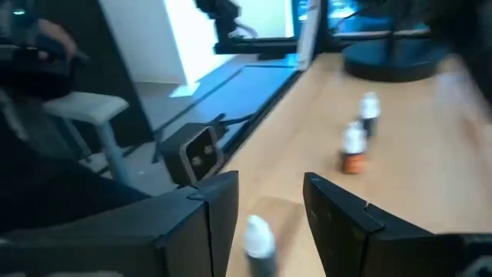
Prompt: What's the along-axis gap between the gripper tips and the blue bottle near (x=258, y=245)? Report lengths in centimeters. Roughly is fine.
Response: 2

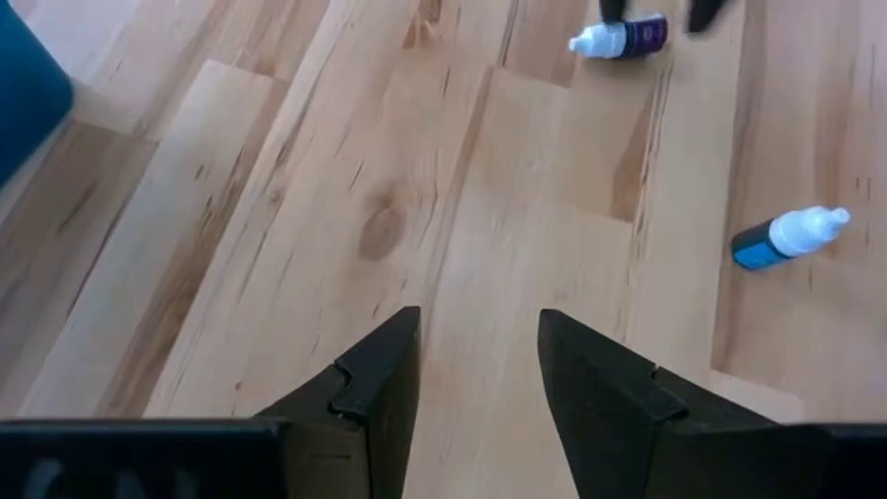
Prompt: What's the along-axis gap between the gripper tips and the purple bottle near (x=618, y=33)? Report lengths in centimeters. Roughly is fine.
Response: 15

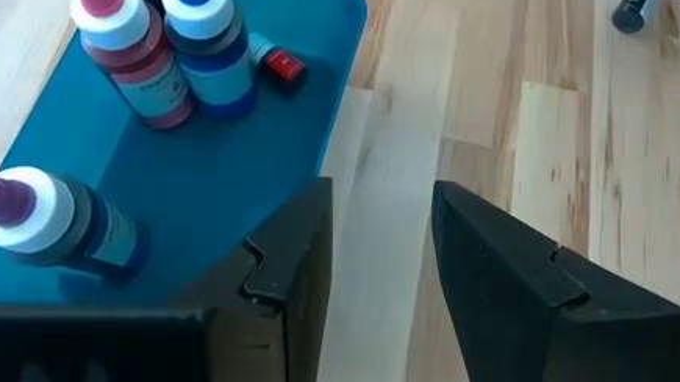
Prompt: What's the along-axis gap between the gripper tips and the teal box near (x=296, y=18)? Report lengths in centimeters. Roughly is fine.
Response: 18

